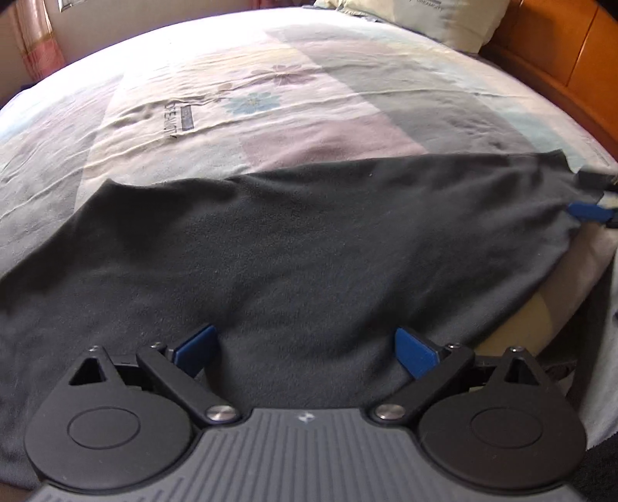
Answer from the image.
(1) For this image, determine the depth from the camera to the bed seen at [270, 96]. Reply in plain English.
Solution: The distance from the camera to the bed seen at [270, 96] is 32.2cm.
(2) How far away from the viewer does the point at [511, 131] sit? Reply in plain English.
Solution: From the lens, the point at [511, 131] is about 32.7cm away.
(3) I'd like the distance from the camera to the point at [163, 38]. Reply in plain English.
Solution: Looking through the camera, the point at [163, 38] is about 62.4cm away.
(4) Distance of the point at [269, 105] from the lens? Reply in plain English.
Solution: The depth at the point at [269, 105] is 30.7cm.
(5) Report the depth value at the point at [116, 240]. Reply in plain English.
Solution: From where the picture was taken, the point at [116, 240] is about 17.0cm away.
